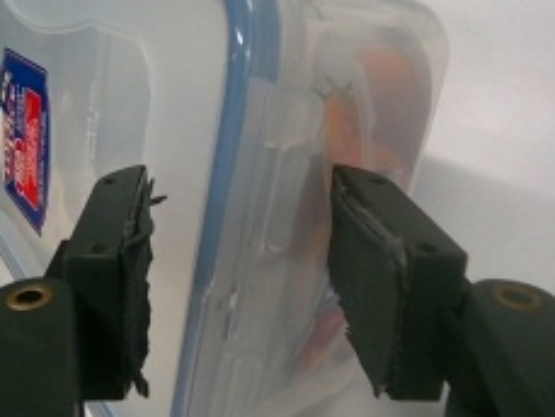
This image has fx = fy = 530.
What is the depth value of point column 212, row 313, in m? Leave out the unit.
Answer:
0.090
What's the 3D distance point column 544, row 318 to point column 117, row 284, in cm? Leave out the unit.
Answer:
5.4
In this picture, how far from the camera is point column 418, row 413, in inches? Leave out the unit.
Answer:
6.1
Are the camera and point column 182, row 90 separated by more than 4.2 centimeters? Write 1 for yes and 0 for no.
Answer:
1
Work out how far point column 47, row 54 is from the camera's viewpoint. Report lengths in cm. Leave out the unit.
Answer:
17.3
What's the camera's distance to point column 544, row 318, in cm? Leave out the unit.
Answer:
7.0
